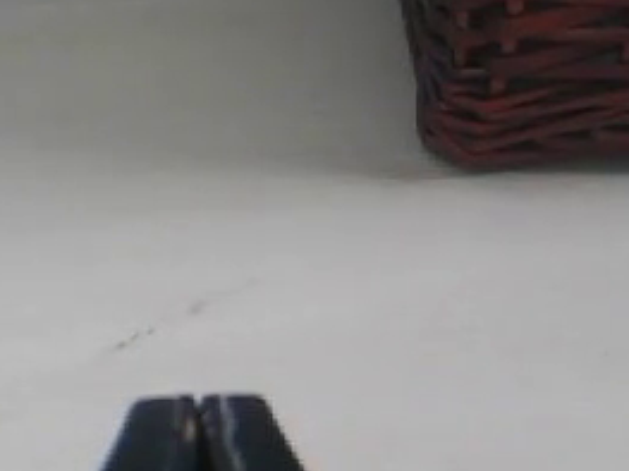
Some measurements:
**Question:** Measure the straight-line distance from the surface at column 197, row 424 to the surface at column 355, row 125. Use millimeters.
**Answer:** 376

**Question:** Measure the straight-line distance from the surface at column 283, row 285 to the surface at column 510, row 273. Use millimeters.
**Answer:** 76

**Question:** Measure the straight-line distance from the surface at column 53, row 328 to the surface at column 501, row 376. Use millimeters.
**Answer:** 145

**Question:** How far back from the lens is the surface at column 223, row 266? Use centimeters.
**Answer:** 41.1

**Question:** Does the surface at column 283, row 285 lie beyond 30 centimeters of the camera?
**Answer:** Yes.

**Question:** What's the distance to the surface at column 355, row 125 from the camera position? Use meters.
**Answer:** 0.478

